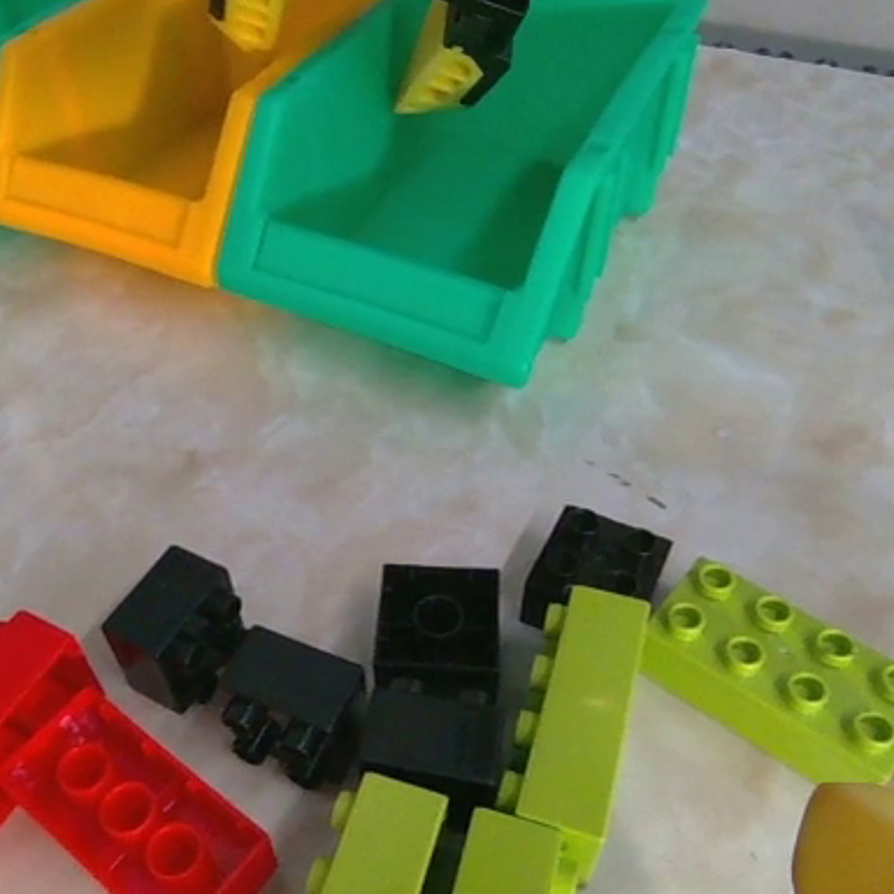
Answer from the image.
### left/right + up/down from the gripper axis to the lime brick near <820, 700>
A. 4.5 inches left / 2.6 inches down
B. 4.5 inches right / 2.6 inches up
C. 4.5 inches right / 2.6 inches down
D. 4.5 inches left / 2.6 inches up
C

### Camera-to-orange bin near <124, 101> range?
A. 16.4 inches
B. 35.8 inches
A

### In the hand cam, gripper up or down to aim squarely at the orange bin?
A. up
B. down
A

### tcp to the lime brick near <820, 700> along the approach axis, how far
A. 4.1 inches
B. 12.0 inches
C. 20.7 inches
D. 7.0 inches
A

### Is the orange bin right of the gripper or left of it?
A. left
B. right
A

